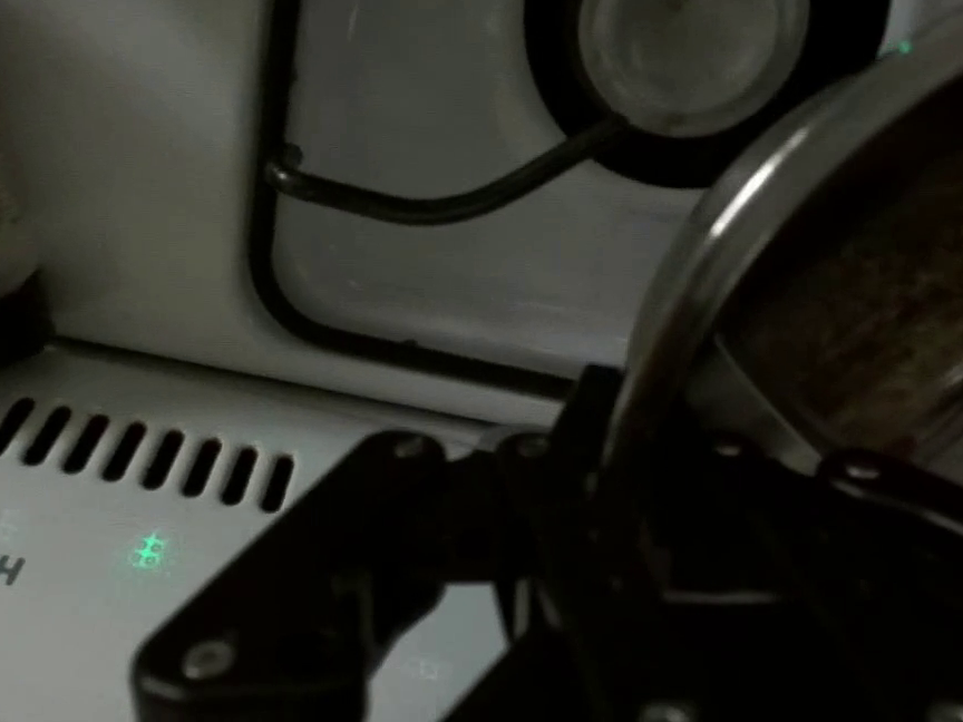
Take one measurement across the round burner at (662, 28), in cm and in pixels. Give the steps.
Real size ≈ 6.2 cm
Edge pixels: (579, 28), (806, 28)
Apparent size = 806 - 579 = 227 px
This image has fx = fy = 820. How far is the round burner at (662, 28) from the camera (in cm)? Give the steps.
Distance from the camera = focal length * real size / apparent size = 820 * 6.2 / 227 = 22.4 cm
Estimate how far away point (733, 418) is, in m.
0.155
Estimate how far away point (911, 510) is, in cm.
11.2
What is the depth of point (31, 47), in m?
0.217
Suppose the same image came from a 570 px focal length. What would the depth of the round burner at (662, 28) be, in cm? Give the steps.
Distance from the camera = focal length * real size / apparent size = 570 * 6.2 / 227 = 15.6 cm
